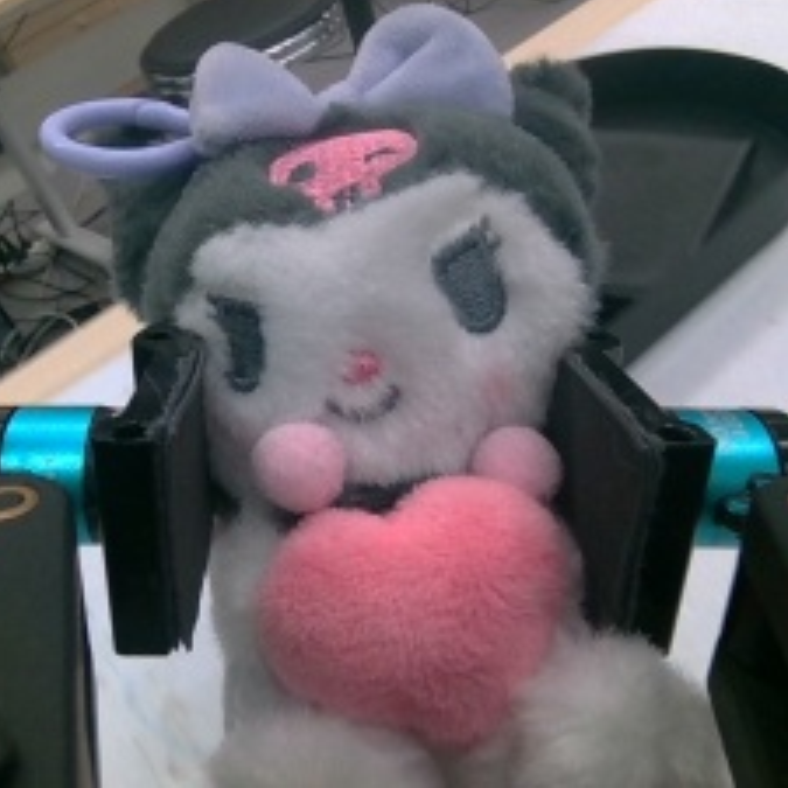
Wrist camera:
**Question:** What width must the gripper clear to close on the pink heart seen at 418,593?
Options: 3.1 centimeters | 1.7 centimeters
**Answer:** 3.1 centimeters

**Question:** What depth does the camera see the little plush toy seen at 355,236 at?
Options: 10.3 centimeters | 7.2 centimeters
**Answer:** 10.3 centimeters

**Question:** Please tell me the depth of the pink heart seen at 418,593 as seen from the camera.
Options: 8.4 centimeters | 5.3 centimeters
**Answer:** 8.4 centimeters

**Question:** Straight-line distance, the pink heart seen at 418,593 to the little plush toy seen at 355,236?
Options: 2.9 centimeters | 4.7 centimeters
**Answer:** 4.7 centimeters

